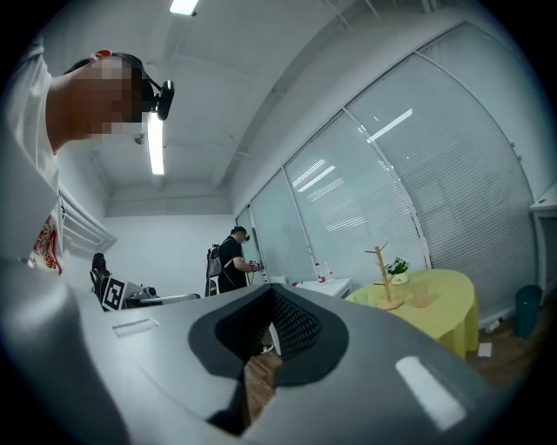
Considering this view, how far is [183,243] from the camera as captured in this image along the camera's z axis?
253.6cm

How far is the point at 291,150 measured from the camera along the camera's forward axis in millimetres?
1725

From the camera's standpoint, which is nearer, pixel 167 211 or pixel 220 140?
pixel 220 140

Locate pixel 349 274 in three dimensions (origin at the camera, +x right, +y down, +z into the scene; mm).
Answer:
(749, 549, 1182)

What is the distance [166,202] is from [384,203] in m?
3.912

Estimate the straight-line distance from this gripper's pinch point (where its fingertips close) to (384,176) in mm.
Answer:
1291

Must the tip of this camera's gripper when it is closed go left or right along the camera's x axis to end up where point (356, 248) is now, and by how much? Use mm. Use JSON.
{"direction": "right", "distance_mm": 778}

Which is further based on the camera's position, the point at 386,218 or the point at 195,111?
the point at 195,111

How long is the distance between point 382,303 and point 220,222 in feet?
11.079

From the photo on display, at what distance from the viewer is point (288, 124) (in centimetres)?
172.0

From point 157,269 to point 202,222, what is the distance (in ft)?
4.815

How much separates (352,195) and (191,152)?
3.001 metres

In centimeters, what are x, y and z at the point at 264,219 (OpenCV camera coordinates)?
(-20.7, -1.6, 233.2)

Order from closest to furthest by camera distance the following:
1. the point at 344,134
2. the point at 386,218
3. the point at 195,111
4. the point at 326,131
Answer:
1. the point at 386,218
2. the point at 344,134
3. the point at 326,131
4. the point at 195,111

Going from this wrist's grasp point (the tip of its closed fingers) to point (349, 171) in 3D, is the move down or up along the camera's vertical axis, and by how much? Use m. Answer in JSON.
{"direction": "up", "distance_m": 0.532}

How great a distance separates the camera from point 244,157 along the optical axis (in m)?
2.654

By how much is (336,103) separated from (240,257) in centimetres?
210.8

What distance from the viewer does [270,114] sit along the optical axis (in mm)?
2042

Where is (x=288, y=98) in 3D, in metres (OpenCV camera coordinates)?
(0.205, -1.960, 1.659)

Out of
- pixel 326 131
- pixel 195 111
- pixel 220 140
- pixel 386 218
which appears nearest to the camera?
pixel 386 218

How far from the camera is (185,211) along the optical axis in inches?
111.03

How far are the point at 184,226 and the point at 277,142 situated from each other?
104.53 inches

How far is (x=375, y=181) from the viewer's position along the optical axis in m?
0.963

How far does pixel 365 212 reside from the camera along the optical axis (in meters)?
1.061

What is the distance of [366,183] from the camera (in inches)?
40.41

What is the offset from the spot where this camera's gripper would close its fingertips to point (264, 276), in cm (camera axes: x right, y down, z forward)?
(-21.3, 102.1, 226.8)

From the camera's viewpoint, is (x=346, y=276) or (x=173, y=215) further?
(x=173, y=215)
